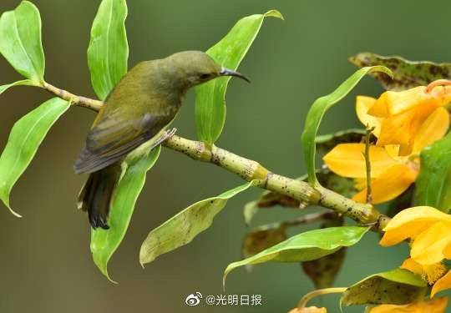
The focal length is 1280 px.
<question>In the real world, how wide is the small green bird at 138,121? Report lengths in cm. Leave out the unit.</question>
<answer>3</answer>
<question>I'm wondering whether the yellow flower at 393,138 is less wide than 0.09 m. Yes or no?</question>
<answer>yes</answer>
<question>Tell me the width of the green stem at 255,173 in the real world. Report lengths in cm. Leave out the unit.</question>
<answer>1</answer>
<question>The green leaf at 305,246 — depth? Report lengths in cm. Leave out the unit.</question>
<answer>55</answer>
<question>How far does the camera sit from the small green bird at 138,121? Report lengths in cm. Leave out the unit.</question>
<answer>66</answer>
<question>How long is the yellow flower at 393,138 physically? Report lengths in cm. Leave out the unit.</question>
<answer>7</answer>
